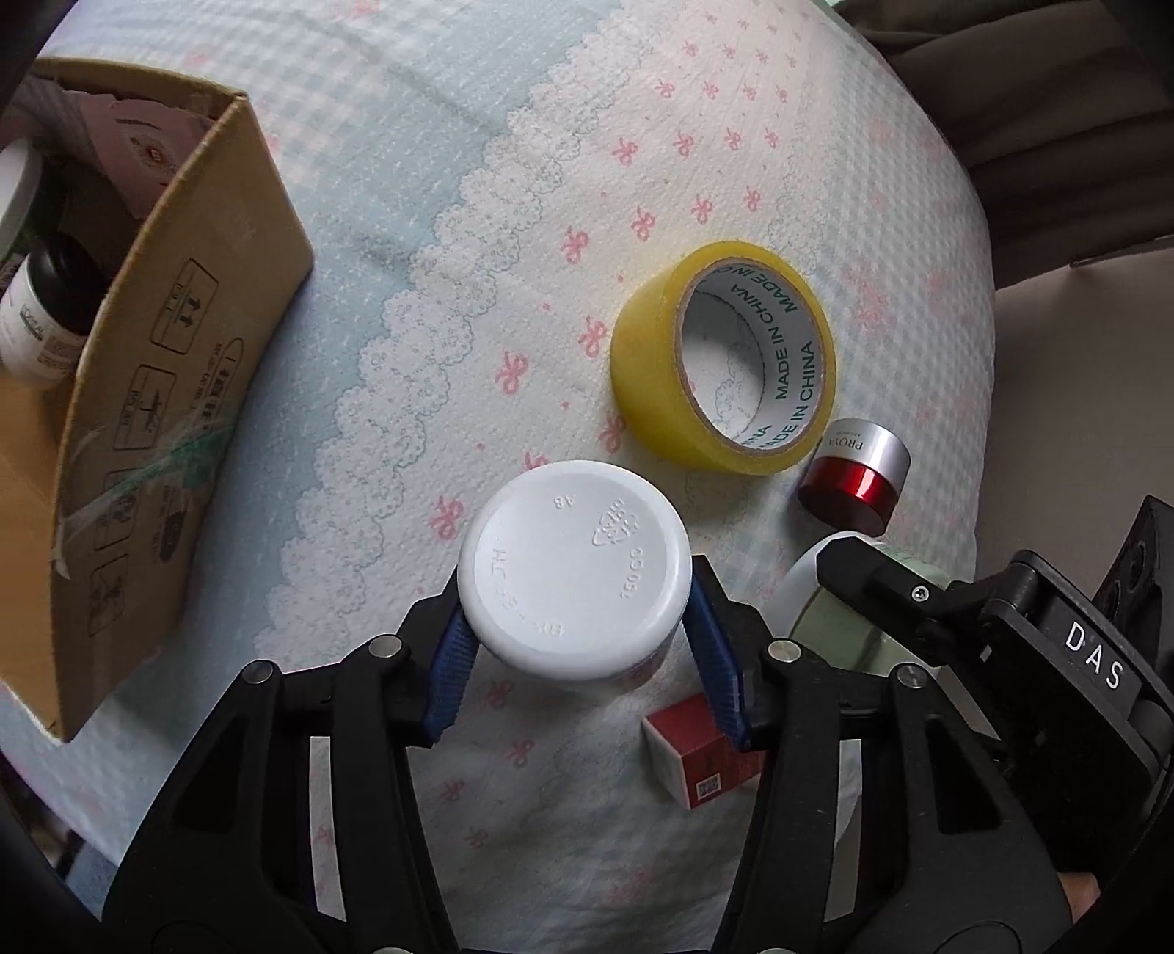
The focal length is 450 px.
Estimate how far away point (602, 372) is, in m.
0.186
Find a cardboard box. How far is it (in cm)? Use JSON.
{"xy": [695, 759], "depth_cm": 16.5}
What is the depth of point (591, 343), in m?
0.184
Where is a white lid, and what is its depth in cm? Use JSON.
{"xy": [572, 568], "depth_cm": 9.2}
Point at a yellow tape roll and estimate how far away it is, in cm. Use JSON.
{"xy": [743, 276], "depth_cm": 18.0}
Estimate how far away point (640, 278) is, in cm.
19.2
